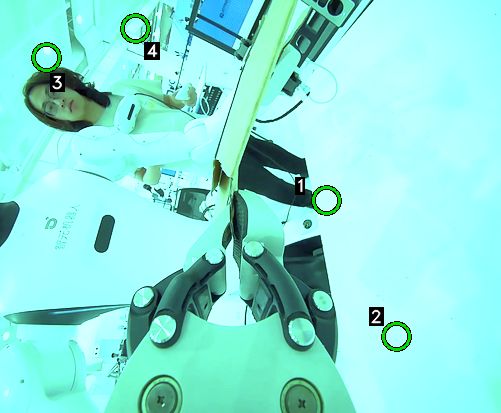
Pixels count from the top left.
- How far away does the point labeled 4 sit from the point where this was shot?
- 431 centimeters
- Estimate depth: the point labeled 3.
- 324 centimeters
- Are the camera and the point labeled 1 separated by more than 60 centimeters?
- no
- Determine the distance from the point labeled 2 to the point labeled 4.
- 660 centimeters
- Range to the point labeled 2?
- 26 centimeters
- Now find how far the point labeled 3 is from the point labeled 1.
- 549 centimeters
